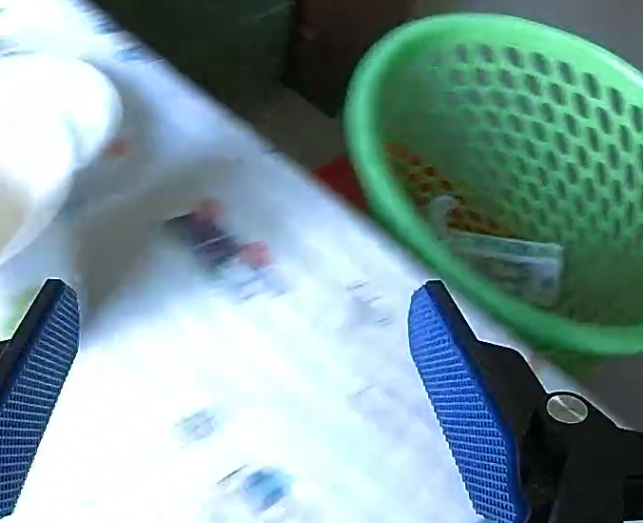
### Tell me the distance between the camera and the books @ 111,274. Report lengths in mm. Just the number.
Not in view.

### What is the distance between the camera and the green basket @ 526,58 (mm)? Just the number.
448

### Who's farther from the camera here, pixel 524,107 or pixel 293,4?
pixel 293,4

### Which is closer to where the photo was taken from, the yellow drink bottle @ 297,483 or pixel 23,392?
Not visible.

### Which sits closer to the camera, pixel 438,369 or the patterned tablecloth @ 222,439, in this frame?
pixel 438,369

